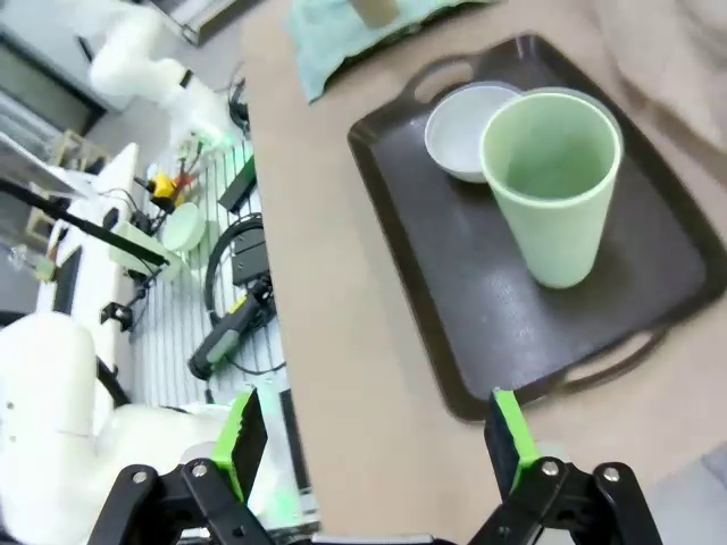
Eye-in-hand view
Camera distance of point 202,73? Measure in cm. Answer: 290.5 centimeters.
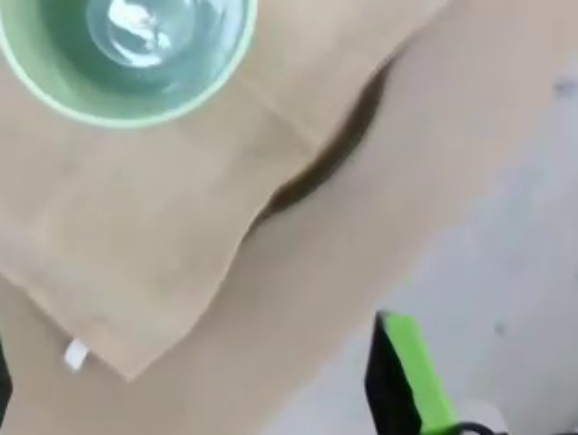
Camera distance of point 455,371? Measure in cm. Answer: 145.2 centimeters.
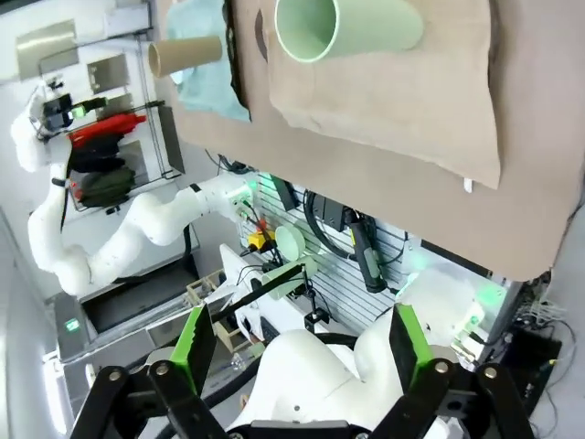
Camera distance of point 154,166? Measure in cm. Answer: 420.3 centimeters.
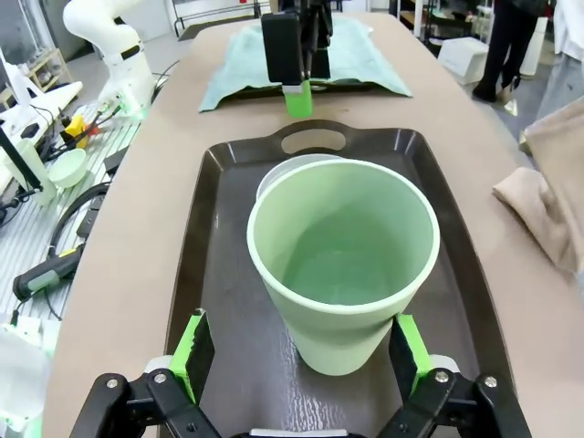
Camera distance of point 176,41? Measure in cm. Answer: 329.2 centimeters.
